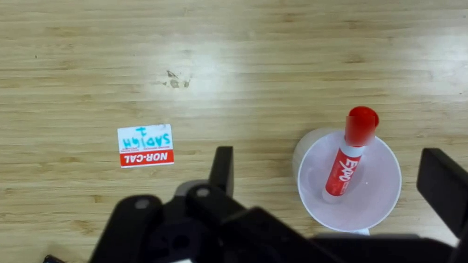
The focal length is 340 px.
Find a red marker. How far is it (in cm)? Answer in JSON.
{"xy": [343, 172], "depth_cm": 24.6}
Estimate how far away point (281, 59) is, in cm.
32.5
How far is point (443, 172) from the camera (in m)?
0.139
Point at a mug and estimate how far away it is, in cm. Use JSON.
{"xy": [379, 191], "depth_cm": 25.8}
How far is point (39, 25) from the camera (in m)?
0.321
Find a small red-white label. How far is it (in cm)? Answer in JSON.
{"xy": [146, 146], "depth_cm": 32.7}
